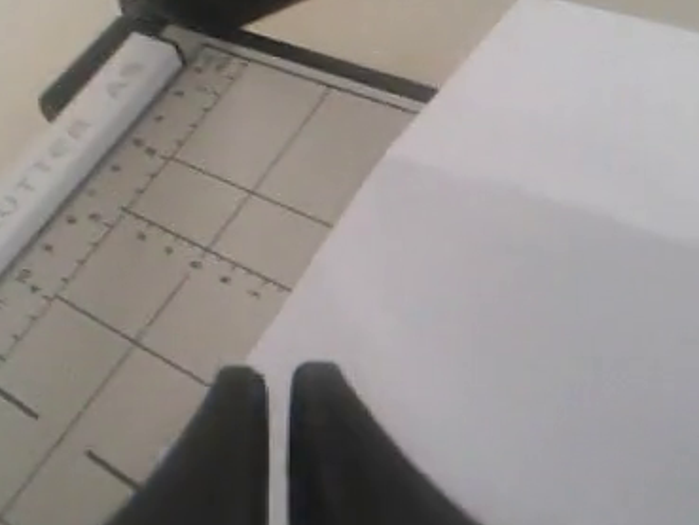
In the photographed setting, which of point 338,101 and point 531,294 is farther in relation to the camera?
point 338,101

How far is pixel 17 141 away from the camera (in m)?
0.326

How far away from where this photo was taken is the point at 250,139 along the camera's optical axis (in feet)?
0.821

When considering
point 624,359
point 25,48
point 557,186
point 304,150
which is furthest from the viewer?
point 25,48

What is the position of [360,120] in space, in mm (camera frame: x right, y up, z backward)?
(3, 38, -245)

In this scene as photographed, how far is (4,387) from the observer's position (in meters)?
0.224

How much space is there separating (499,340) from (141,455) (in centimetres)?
8.4

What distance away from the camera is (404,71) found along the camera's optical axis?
0.304 meters

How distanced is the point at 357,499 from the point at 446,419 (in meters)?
0.114

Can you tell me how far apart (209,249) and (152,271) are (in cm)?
1.6

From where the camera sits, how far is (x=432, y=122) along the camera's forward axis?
0.238 m

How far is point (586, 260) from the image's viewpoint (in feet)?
0.679

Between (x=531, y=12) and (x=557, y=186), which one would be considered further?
(x=531, y=12)

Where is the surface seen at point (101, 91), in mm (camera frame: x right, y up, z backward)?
(-73, 50, -262)

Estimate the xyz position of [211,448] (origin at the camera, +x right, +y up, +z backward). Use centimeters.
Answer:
(-1.4, -1.9, -9.4)

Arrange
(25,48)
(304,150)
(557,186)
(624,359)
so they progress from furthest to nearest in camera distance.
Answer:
(25,48) → (304,150) → (557,186) → (624,359)

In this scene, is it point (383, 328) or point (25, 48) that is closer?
point (383, 328)

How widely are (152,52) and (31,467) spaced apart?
0.408 feet

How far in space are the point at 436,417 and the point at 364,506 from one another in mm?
116

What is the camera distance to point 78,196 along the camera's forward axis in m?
0.252

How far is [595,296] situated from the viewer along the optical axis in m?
0.202

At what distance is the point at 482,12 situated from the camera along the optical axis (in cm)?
31.0
